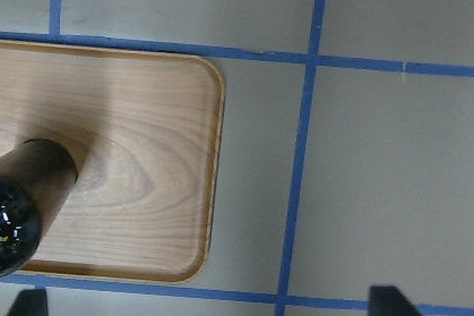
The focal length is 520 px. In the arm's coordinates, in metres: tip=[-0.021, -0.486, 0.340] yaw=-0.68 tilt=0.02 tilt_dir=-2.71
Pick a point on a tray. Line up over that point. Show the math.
Tray: at (136, 116)
Where the gripper would land: (180, 126)
Gap right in the image ≈ -0.042 m
Gap up in the image ≈ 0.011 m
Image right, in the arm's axes = (cos(yaw), sin(yaw)) = (cos(-0.68), sin(-0.68)) = (0.778, -0.629)
Image up, in the arm's axes = (-sin(yaw), cos(yaw)) = (0.629, 0.778)
Move = gap right * image right + gap up * image up = -0.042 * (0.778, -0.629) + 0.011 * (0.629, 0.778) = (-0.026, 0.035) m
Target = tip + move = (-0.021, -0.486) + (-0.026, 0.035) = (-0.047, -0.451) m
Distance to move = sqrt((-0.026)^2 + 0.035^2) = 0.044 m
Already lined up (within 0.02 m)? 0.044 >= 0.02, so no
